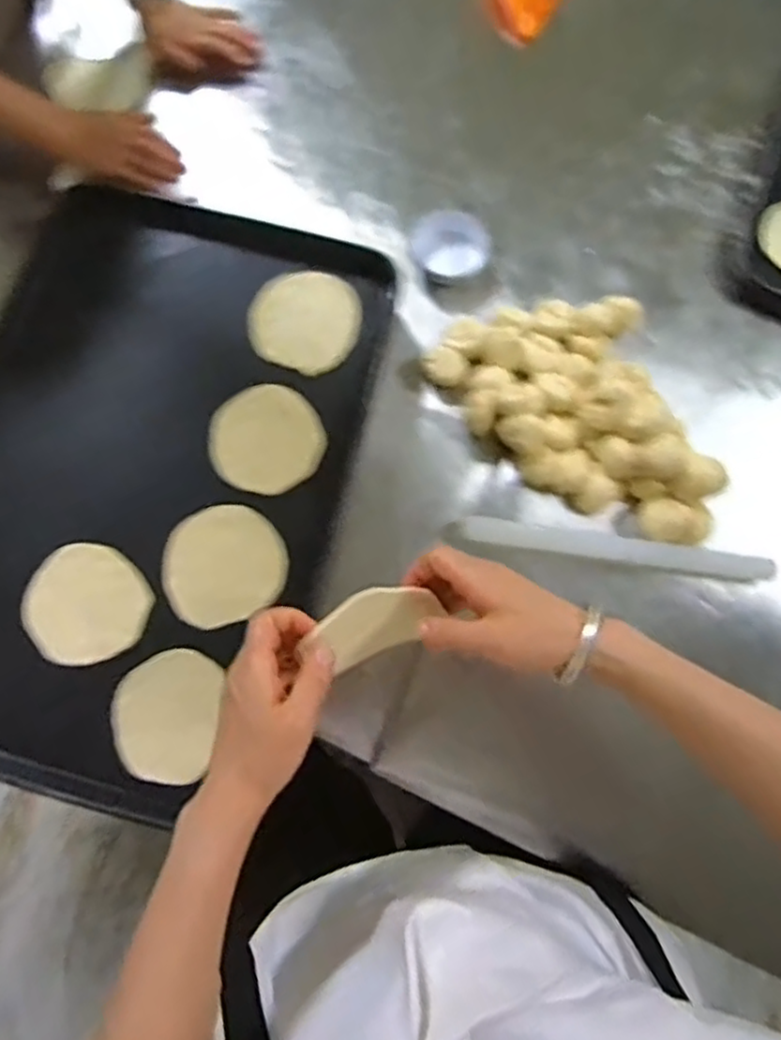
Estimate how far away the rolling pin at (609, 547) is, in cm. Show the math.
Opposite edges: (446, 530), (775, 568)
Physical size ≈ 34.5 cm
Size in the image = √((775 − 446)² + (568 − 530)²) = 331 px
Focal length ≈ 690 px
Distance from the camera = focal length × physical size / size in the image = 690 × 34.5 / 331 = 71.9 cm
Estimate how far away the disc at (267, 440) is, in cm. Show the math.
Opposite edges: (207, 440), (327, 440)
Physical size ≈ 12.4 cm
Size in the image = 327 − 207 = 120 px
Distance from the camera = focal length × physical size / size in the image = 690 × 12.4 / 120 = 71.3 cm
